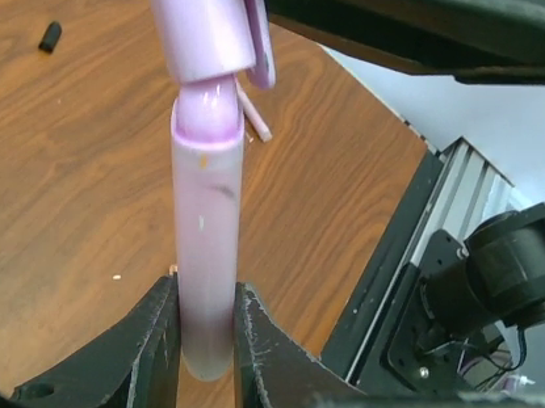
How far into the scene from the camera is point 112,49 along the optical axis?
1.562 ft

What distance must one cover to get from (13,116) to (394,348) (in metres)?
0.371

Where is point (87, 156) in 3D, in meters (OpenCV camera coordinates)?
(-0.149, -0.038, 0.401)

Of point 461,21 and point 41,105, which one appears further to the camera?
point 41,105

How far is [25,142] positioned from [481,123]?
571mm

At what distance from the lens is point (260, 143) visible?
517mm

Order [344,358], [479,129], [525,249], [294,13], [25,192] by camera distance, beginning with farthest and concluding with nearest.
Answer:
[479,129]
[344,358]
[525,249]
[25,192]
[294,13]

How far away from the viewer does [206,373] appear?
0.442ft

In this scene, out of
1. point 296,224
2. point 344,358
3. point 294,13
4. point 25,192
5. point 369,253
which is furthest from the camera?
point 369,253

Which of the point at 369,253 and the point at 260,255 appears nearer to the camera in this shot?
the point at 260,255

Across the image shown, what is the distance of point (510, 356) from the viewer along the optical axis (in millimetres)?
512

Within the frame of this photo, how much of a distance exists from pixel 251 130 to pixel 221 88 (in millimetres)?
431

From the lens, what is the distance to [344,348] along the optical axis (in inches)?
17.28

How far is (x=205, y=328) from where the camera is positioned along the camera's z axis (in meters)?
0.128

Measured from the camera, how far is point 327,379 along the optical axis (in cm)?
8.0

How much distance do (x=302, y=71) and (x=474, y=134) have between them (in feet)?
0.866

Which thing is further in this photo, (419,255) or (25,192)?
(419,255)

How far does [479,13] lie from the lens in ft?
0.274

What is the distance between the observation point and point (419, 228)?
57.9 cm

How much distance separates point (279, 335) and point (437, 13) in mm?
64

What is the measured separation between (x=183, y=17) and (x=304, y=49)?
0.593 m

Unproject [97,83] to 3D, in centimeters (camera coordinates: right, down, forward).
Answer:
(-15.6, -10.7, 44.5)

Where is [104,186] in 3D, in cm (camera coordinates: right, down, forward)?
(-13.3, -1.3, 39.6)
